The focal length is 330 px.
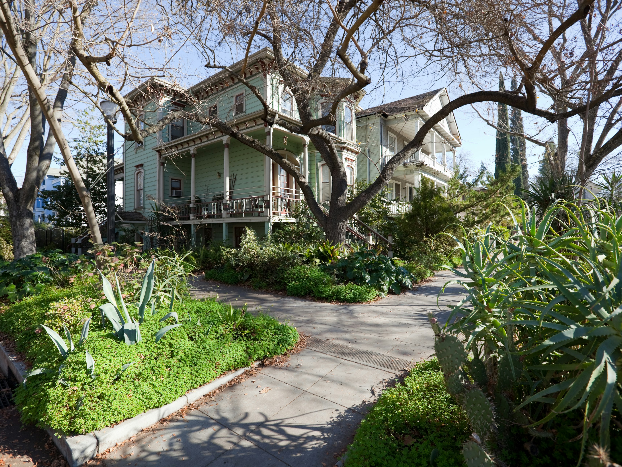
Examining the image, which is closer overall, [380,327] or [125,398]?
[125,398]

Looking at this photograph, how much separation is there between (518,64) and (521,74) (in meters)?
0.75

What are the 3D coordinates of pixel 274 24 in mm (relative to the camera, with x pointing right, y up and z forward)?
(-841, 4737, 7509)

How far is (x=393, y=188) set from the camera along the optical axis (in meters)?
21.8

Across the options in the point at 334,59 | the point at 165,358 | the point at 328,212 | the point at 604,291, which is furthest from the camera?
the point at 328,212

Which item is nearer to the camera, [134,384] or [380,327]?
[134,384]

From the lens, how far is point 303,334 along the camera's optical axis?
16.8 ft

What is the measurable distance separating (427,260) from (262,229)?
706 centimetres

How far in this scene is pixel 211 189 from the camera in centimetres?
1664

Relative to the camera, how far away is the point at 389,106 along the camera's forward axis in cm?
2122

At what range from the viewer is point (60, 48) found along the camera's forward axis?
6.01 metres

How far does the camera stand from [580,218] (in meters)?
2.57

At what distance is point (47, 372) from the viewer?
3042 mm

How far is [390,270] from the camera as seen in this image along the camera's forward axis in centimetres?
841

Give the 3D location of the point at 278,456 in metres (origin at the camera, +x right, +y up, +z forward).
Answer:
(-0.24, -1.66, 2.47)

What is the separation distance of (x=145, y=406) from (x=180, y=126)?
15.6 metres

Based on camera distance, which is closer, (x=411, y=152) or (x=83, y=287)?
(x=83, y=287)

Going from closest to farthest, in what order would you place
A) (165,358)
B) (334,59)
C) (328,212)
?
1. (165,358)
2. (334,59)
3. (328,212)

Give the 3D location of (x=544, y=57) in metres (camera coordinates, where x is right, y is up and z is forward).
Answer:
(4.83, 3.65, 7.02)

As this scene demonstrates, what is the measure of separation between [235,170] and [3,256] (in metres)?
9.09

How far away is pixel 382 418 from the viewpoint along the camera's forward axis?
2.65m

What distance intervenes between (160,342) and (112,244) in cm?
422

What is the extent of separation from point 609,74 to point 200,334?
8470mm
